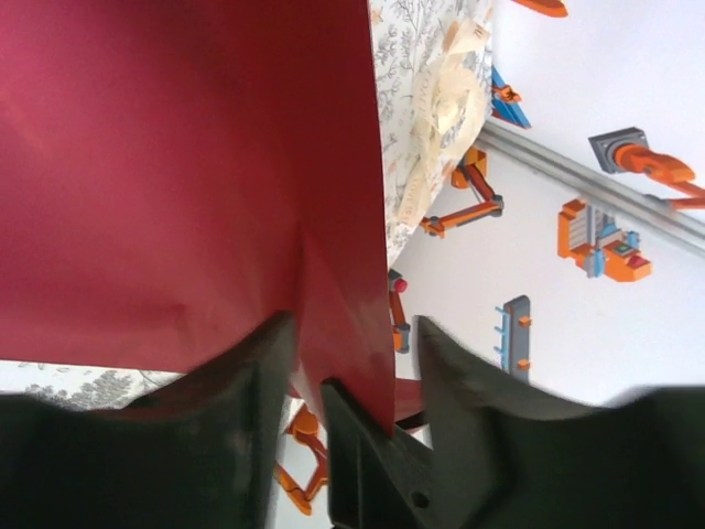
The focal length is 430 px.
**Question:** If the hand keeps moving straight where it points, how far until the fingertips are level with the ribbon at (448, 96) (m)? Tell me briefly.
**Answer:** Still 0.38 m.

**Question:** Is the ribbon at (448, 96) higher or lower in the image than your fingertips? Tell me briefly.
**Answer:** The ribbon at (448, 96) is higher in the image.

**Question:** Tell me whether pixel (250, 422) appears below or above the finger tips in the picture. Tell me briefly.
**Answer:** In the picture, pixel (250, 422) is below the finger tips.

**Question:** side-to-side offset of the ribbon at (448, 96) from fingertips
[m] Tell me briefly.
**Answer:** Just about 0.11 m to the right.

